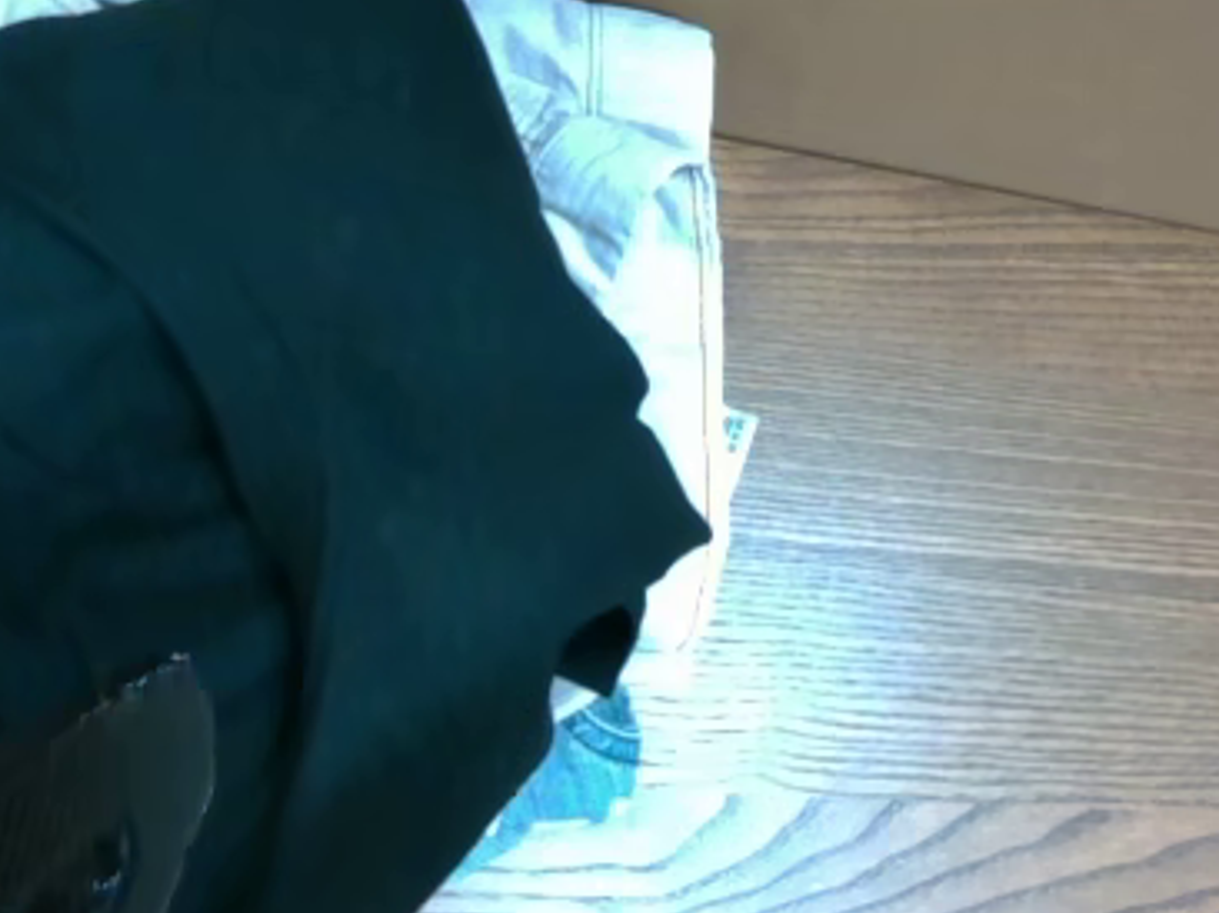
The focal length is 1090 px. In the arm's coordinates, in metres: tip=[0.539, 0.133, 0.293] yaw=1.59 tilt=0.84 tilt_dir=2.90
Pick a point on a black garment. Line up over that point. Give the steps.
Black garment: pixel (141, 241)
Going straight down, the gripper lands at: (525, 718)
Gap right in the picture ≈ -0.092 m
Gap up in the picture ≈ 0.098 m
Picture right, in the arm's axes = (cos(yaw), sin(yaw)) = (cos(1.59), sin(1.59)) = (-0.019, 1.000)
Picture up, in the arm's axes = (-sin(yaw), cos(yaw)) = (-1.000, -0.019)
Move = gap right * picture right + gap up * picture up = -0.092 * (-0.019, 1.000) + 0.098 * (-1.000, -0.019) = (-0.096, -0.094) m
Target = tip + move = (0.539, 0.133) + (-0.096, -0.094) = (0.443, 0.039) m
Length of the move = sqrt((-0.096)^2 + (-0.094)^2) = 0.134 m
Lined up already (within 0.02 m)? 0.134 >= 0.02, so no
